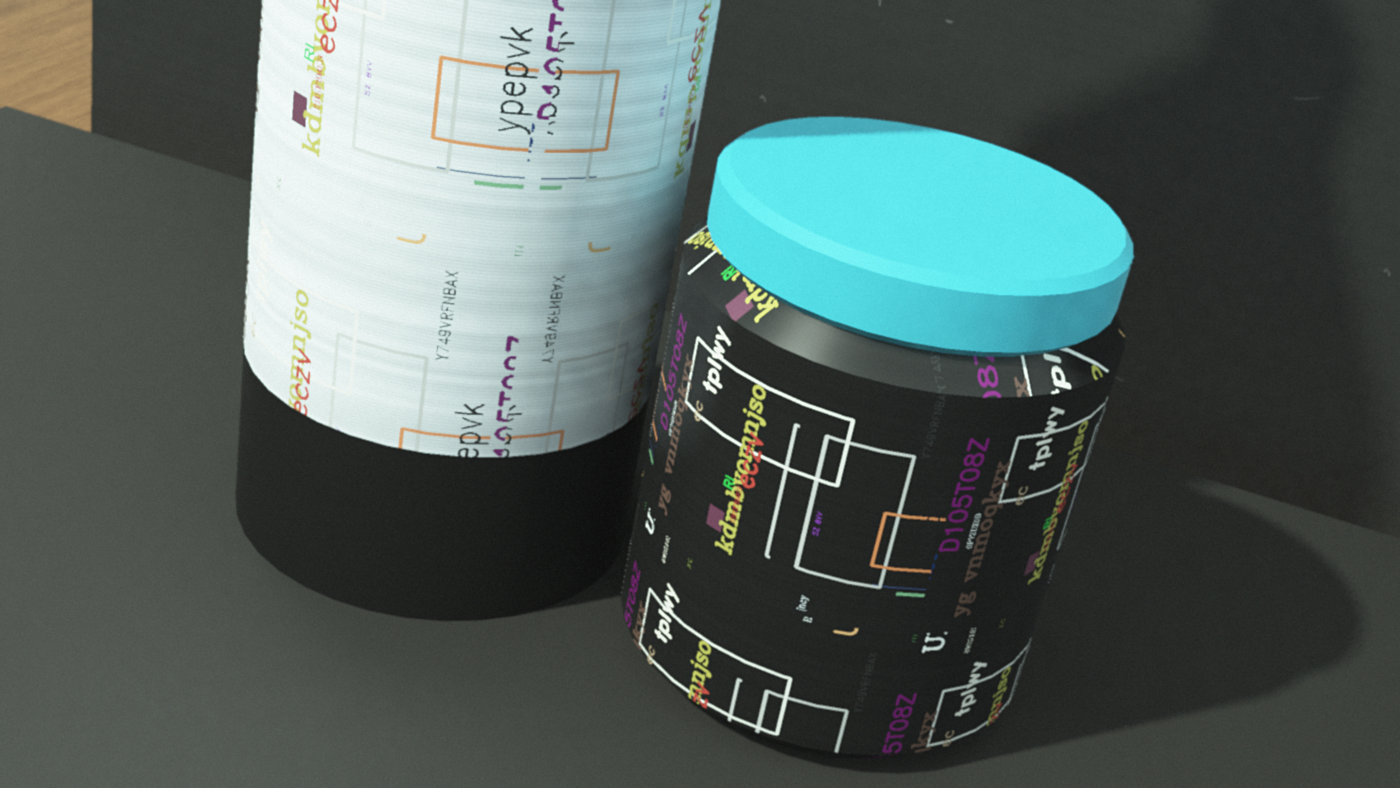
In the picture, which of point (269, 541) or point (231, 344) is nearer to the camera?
point (269, 541)

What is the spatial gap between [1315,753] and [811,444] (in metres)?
0.146

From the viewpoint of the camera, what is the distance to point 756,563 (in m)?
0.327

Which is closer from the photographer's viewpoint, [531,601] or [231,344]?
[531,601]

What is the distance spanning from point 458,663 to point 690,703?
0.047 m

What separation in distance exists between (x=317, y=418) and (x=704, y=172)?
0.776 ft

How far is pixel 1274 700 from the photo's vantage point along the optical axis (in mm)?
392

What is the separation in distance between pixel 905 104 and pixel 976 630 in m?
0.235

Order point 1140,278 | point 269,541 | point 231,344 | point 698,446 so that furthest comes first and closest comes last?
point 1140,278
point 231,344
point 269,541
point 698,446

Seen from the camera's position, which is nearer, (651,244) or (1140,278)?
(651,244)

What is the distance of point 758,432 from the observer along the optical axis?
0.317 meters

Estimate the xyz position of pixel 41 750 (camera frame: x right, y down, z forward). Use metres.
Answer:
(-0.117, 0.063, 0.312)

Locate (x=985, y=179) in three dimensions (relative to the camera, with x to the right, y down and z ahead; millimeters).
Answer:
(56, -42, 343)

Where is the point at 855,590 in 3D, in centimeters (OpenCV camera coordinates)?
(2.8, 3.6, 32.2)

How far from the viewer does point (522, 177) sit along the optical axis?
0.320 metres

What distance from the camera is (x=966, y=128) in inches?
20.68

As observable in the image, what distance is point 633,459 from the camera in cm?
38.4

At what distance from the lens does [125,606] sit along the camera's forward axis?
1.154ft

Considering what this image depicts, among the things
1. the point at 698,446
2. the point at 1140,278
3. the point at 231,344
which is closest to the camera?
the point at 698,446

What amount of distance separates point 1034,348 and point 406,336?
11.7cm

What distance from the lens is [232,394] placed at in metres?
0.431

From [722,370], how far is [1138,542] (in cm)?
16.8

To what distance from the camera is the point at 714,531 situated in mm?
331
